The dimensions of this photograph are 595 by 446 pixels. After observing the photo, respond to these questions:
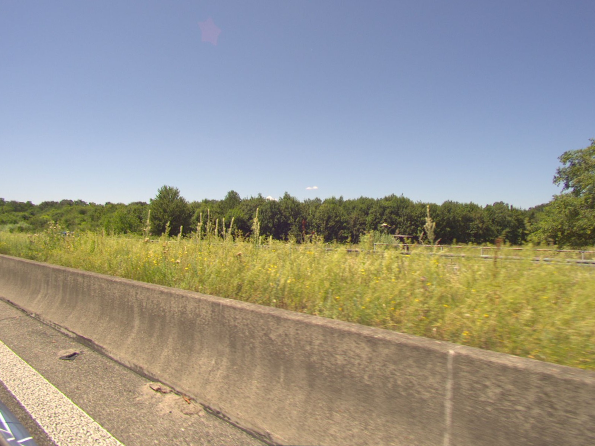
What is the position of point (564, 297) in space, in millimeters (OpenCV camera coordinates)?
(2010, 543, 2849)

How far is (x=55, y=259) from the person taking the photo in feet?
23.4

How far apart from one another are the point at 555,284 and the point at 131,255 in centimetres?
675

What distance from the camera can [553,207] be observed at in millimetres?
39346

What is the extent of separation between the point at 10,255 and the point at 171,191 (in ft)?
242

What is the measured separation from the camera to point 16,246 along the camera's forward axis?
31.1 ft

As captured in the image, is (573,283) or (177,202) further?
(177,202)

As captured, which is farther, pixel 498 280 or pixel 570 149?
pixel 570 149

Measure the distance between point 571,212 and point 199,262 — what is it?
38.9 m

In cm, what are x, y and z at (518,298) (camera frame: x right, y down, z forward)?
(157, 52, 268)

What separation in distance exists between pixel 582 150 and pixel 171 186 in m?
68.3

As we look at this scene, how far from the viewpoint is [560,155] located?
38.5 meters

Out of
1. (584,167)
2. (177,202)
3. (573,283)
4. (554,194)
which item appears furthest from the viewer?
(177,202)

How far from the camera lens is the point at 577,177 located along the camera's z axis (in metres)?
36.8

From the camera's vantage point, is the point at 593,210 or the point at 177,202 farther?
the point at 177,202

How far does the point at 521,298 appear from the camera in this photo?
2754 mm

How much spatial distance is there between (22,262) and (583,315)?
8704 mm

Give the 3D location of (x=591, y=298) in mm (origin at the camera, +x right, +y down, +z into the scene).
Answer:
(1943, 487, 2502)

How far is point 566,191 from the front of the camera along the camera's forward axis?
41.2 m

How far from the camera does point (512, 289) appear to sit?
2804 mm

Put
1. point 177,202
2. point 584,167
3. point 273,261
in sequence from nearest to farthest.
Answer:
1. point 273,261
2. point 584,167
3. point 177,202

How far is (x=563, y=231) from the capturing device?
4188 cm

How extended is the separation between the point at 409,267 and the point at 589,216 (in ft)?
129
